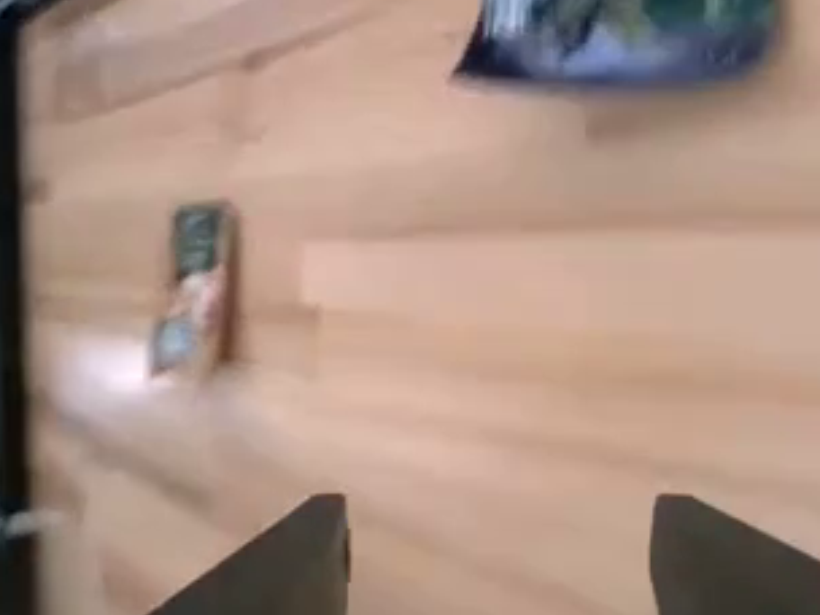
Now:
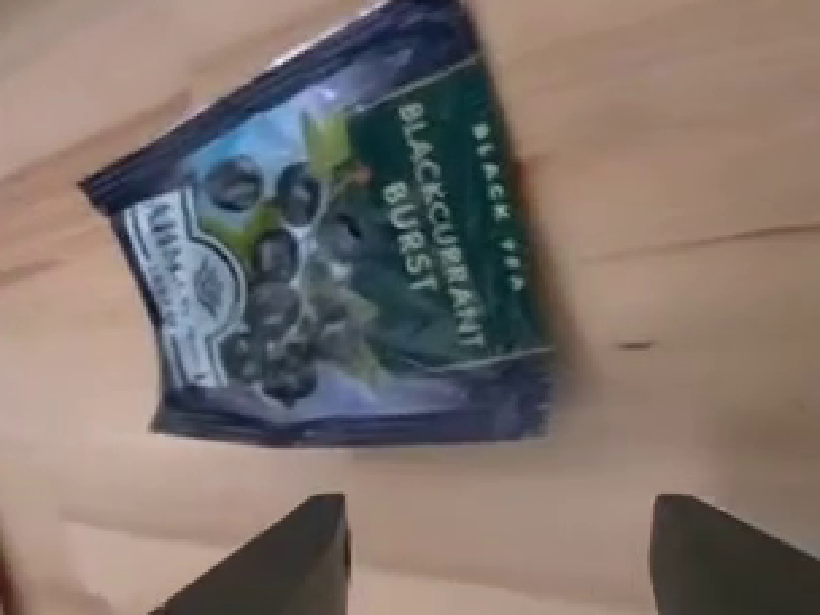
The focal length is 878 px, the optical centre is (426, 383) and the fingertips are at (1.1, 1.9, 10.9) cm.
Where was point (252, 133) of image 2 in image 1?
out of view
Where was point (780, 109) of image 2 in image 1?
out of view
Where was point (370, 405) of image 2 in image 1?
[623, 60]
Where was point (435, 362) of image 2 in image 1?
[683, 25]
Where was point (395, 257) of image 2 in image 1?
out of view
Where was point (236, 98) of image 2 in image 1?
out of view
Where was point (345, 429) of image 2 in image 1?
[599, 76]
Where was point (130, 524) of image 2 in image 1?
[365, 231]
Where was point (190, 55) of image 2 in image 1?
out of view
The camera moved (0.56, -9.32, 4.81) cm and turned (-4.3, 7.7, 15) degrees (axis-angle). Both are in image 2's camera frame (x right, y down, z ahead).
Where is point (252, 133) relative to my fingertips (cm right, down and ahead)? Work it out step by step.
In image 1: out of view, so can't triangulate
Estimated depth ≈ 14.0 cm
Right of the camera = (x − centre x) × depth ÷ focal length = (252 − 426) × 14.0 ÷ 878 = -2.8 cm
Down from the camera = (y − centre y) × depth ÷ focal length = (133 − 383) × 14.0 ÷ 878 = -4.0 cm
Offset = (right, down, depth) − fingertips = (-2.8, -4.0, 14.0) − (1.1, 1.9, 10.9) = (-3.9, -5.9, 3.1) cm
If I closed now, would that point be between the fingertips? no
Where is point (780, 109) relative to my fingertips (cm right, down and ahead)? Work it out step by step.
In image 1: out of view, so can't triangulate
Estimated depth ≈ 9.8 cm
Right of the camera = (x − centre x) × depth ÷ focal length = (780 − 426) × 9.8 ÷ 878 = 4.0 cm
Down from the camera = (y − centre y) × depth ÷ focal length = (109 − 383) × 9.8 ÷ 878 = -3.1 cm
Offset = (right, down, depth) − fingertips = (4.0, -3.1, 9.8) − (1.1, 1.9, 10.9) = (2.9, -5.0, -1.1) cm
If I closed now, would that point be between the fingertips? no
